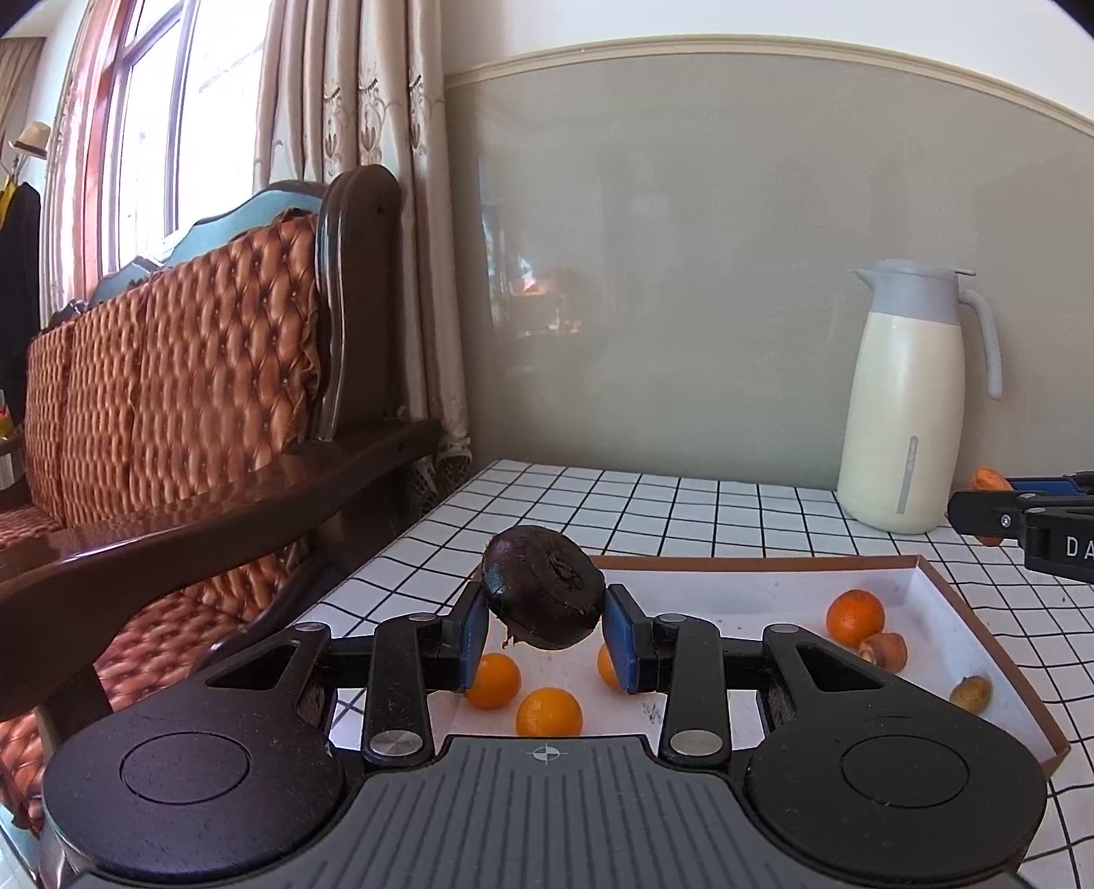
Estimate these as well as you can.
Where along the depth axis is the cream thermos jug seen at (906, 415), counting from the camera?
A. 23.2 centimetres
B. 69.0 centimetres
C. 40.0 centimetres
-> C
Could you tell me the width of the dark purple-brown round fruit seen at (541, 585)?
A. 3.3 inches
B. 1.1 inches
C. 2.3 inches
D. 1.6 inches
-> D
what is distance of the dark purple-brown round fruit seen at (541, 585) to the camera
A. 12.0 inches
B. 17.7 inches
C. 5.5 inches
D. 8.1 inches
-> C
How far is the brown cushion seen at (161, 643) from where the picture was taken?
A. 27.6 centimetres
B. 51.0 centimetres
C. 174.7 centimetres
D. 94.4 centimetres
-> B
